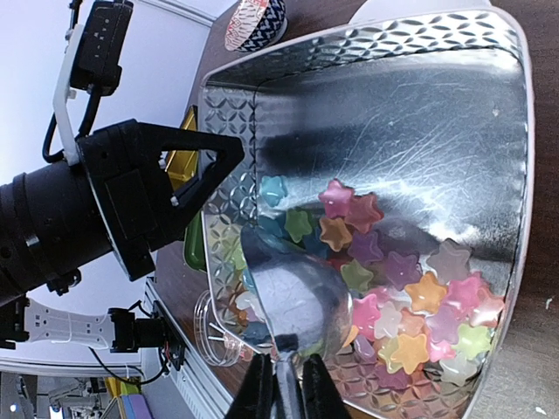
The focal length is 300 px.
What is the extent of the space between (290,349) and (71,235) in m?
0.11

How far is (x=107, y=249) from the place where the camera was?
0.432ft

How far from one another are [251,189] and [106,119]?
0.60 metres

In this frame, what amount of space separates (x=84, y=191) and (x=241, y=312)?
5.17 inches

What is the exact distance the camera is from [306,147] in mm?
177

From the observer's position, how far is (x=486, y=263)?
0.11 meters

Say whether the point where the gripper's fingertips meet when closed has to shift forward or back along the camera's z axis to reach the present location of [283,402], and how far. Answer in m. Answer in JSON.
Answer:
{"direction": "back", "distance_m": 0.028}

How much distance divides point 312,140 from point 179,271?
45.0cm

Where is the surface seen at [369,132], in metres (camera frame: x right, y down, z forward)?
(0.044, -0.039, 0.145)

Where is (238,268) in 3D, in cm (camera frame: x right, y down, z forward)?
(-3.2, 4.2, 20.0)

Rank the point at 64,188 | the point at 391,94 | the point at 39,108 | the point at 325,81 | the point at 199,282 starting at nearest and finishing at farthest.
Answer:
the point at 64,188 < the point at 391,94 < the point at 325,81 < the point at 199,282 < the point at 39,108

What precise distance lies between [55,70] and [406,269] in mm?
782

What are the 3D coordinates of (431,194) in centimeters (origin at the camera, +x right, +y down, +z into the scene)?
(6.9, -0.6, 12.6)

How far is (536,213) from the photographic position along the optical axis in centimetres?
12.9

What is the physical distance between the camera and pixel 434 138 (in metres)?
0.12

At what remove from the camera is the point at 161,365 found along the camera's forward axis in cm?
56.0

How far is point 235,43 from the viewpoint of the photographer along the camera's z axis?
0.39m

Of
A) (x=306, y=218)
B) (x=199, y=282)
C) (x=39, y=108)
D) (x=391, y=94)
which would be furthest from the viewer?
(x=39, y=108)

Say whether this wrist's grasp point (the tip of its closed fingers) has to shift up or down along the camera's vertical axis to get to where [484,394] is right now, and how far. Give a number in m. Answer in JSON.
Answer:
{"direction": "down", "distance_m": 0.063}

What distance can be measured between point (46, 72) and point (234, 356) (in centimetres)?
71.7

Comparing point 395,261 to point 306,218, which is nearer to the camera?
point 395,261

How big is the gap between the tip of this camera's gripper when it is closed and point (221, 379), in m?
0.35

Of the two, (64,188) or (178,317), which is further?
(178,317)

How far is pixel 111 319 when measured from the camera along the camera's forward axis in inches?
17.88

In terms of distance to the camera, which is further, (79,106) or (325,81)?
(79,106)

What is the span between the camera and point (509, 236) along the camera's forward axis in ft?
0.33

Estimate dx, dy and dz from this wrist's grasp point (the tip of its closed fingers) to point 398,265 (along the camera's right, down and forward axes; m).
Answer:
(0.057, -0.025, 0.049)
